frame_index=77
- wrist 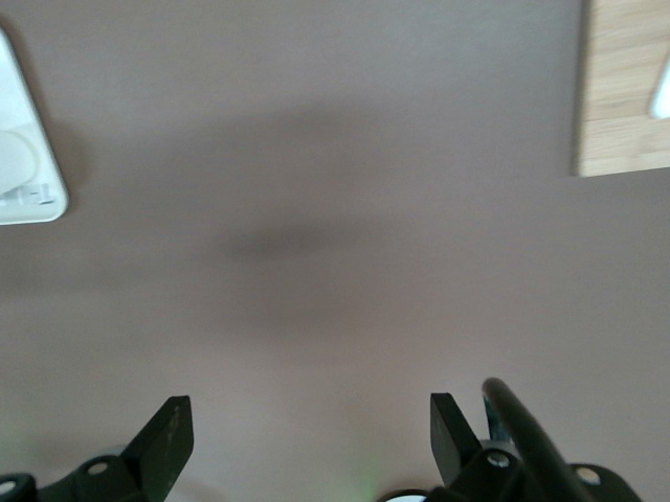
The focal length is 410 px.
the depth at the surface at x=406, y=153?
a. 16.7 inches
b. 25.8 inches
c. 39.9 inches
a
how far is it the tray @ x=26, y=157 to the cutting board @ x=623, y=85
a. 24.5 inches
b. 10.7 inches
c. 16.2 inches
a
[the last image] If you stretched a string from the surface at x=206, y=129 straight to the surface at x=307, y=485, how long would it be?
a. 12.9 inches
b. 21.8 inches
b
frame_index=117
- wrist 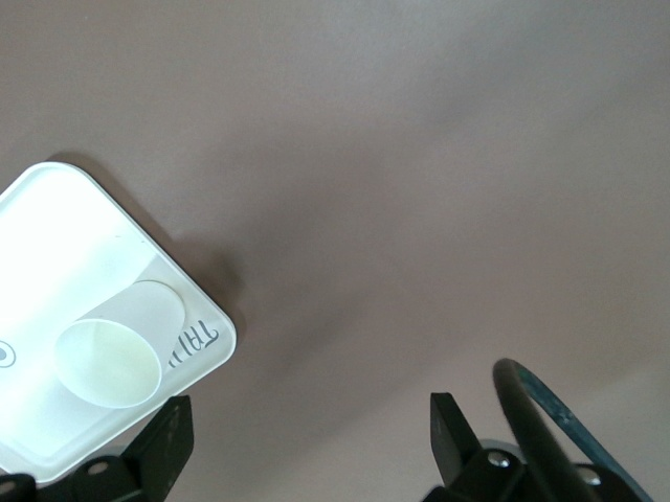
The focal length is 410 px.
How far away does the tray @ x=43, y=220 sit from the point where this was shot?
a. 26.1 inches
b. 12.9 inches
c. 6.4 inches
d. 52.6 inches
b
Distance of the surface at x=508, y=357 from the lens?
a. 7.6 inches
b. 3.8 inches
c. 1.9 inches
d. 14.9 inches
d
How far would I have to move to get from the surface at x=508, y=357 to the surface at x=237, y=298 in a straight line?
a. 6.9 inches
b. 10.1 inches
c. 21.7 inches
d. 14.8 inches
b
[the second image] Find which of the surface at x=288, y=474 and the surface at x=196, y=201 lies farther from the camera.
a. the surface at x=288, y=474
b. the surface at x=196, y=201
a
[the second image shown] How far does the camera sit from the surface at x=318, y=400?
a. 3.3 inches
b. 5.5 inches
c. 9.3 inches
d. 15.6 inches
d
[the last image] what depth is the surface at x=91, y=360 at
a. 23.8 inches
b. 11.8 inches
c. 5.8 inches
b
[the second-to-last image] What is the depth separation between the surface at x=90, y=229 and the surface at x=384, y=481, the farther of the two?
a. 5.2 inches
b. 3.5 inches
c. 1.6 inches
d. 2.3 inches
a
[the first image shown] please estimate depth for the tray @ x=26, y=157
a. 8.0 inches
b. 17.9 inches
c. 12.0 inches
b
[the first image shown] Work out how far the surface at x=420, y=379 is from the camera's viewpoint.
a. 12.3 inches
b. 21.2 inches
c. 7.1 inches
b
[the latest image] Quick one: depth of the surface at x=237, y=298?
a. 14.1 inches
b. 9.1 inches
a
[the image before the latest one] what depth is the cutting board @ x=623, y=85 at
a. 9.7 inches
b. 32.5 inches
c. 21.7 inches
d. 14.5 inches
d
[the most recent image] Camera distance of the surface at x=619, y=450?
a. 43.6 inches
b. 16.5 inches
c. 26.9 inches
b
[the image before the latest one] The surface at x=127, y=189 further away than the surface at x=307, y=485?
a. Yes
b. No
b
